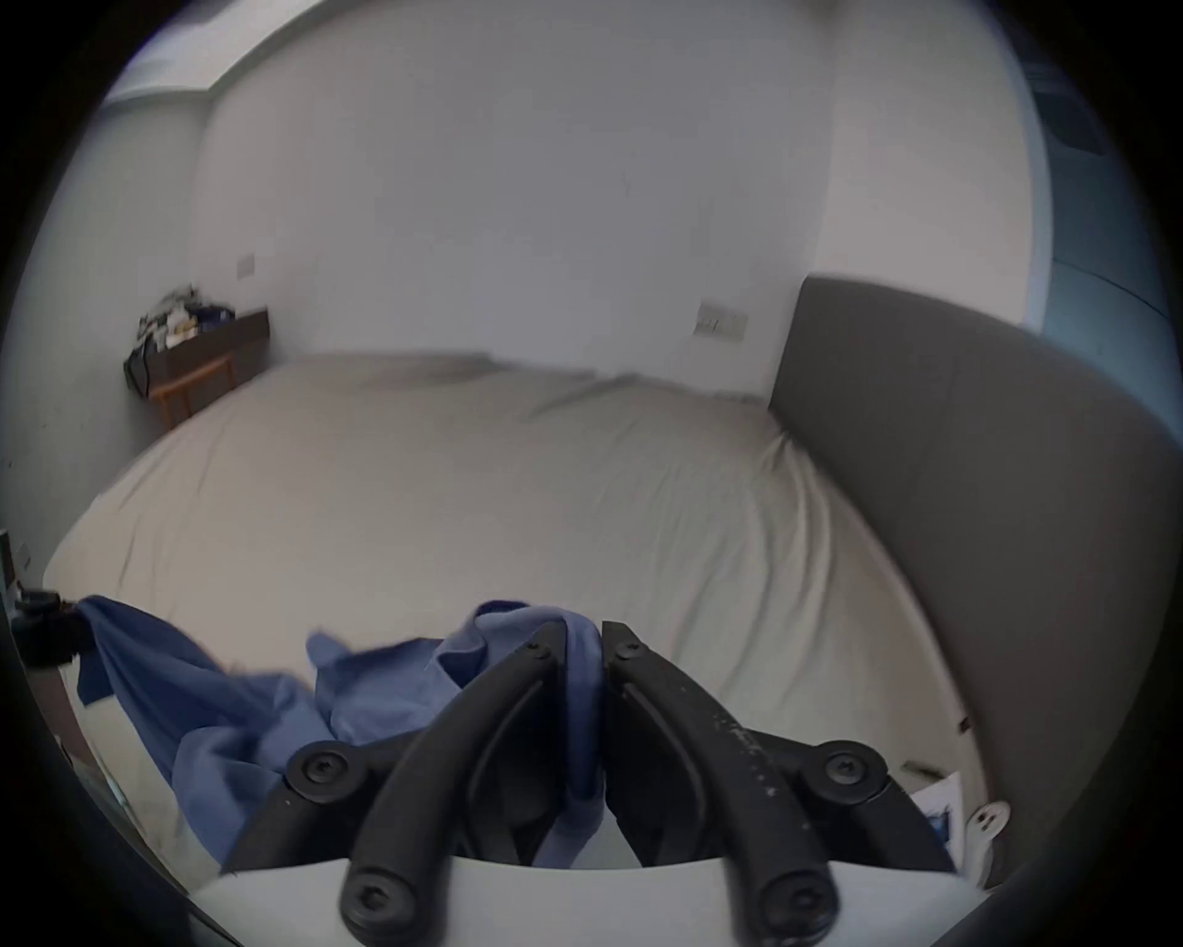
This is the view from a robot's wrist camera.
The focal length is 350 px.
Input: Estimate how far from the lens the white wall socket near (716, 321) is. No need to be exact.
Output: 107 centimeters
